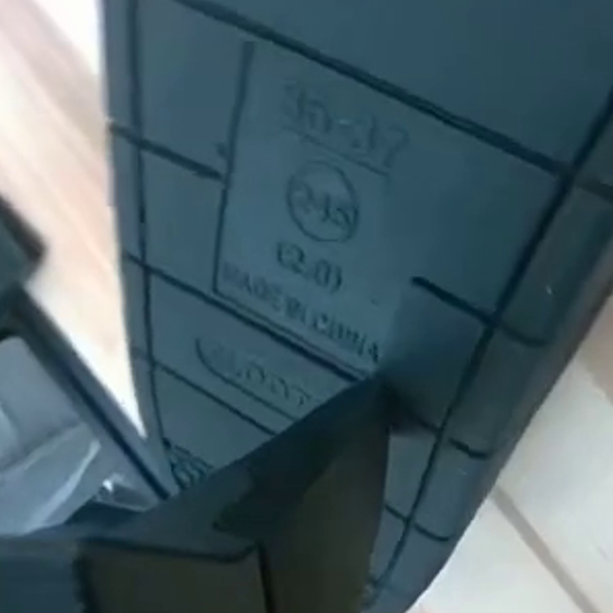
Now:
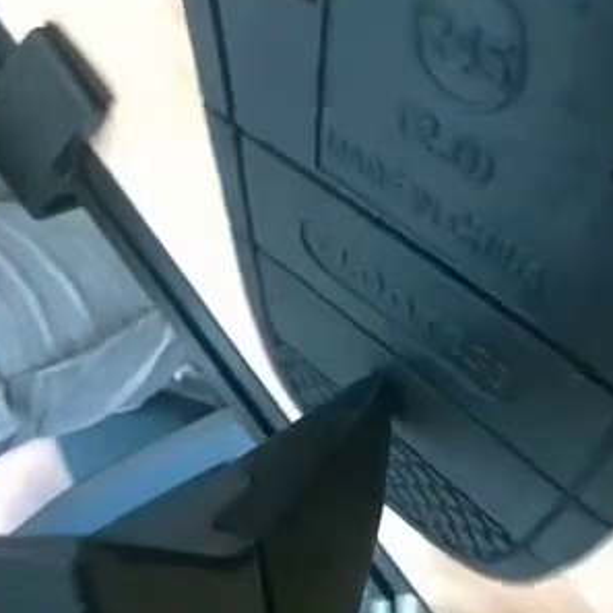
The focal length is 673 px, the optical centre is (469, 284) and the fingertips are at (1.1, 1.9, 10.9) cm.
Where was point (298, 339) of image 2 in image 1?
[187, 439]
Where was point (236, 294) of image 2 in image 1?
[132, 406]
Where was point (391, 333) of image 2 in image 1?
[269, 416]
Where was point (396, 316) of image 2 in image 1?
[274, 401]
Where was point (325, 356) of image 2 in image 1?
[211, 449]
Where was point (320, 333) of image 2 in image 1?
[209, 429]
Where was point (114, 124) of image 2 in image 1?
[46, 269]
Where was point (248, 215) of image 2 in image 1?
[149, 336]
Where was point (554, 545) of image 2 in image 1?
[406, 575]
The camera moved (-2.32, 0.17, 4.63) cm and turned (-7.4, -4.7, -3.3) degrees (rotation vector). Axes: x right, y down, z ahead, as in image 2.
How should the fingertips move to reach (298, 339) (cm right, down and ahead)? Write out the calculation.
Match in image 1: (187, 439)
Lens distortion: small
Corrected for the turn = (187, 439) rotated by (7.4, 4.7, 3.3) degrees = (249, 332)
Parallax in x = 249 − 298 = -49 px
Pixels from centre = 249 − 469 = -220 px
Depth = (focal length × move right − pixels from centre × move ahead) / parallax = (673 × (-2.32) − (-220) × 4.63) / (-49) = (-1561.36 − (-1018.6)) / (-49) = -542.76 / (-49) = 11.1 cm
Right of the camera = (x − centre x) × depth / focal length = (298 − 469) × 11.1 / 673 = -2.8 cm
Down from the camera = (y − centre y) × depth / focal length = (339 − 284) × 11.1 / 673 = 0.9 cm
From the fingertips = (right, down, depth) − fingertips = (-2.8, 0.9, 11.1) − (1.1, 1.9, 10.9) = (-3.9, -1.0, 0.2) cm
Between the fingers? maybe
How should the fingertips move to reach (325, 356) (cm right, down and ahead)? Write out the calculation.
Match in image 1: (211, 449)
Lens distortion: small
Corrected for the turn = (211, 449) rotated by (7.4, 4.7, 3.3) degrees = (271, 343)
Parallax in x = 271 − 325 = -54 px
Pixels from centre = 271 − 469 = -198 px
Depth = (focal length × move right − pixels from centre × move ahead) / parallax = (673 × (-2.32) − (-198) × 4.63) / (-54) = (-1561.36 − (-916.74)) / (-54) = -644.62 / (-54) = 11.9 cm
Right of the camera = (x − centre x) × depth / focal length = (325 − 469) × 11.9 / 673 = -2.5 cm
Down from the camera = (y − centre y) × depth / focal length = (356 − 284) × 11.9 / 673 = 1.3 cm
From the fingertips = (right, down, depth) − fingertips = (-2.5, 1.3, 11.9) − (1.1, 1.9, 10.9) = (-3.6, -0.6, 1.0) cm
Between the fingers? maybe
